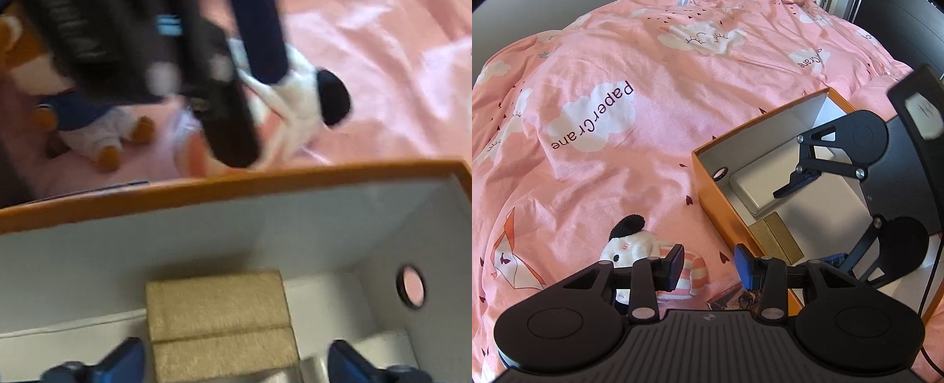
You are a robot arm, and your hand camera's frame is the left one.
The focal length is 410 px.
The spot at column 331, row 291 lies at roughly 239 mm from the camera.
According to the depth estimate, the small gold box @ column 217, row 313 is 152 mm from the camera.
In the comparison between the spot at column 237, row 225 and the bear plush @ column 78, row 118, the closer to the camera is the spot at column 237, row 225.
